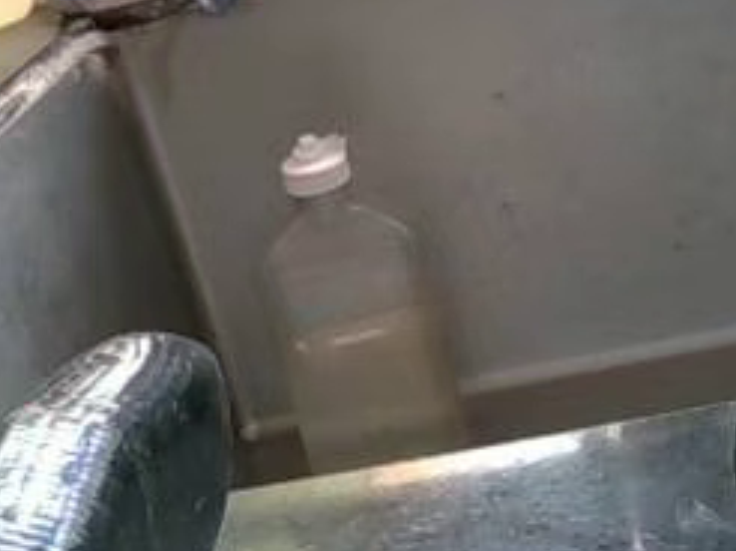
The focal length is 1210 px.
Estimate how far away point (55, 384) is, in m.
0.085
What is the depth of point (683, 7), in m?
0.530
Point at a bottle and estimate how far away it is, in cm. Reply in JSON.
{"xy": [354, 321], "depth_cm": 51.9}
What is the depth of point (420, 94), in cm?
54.8
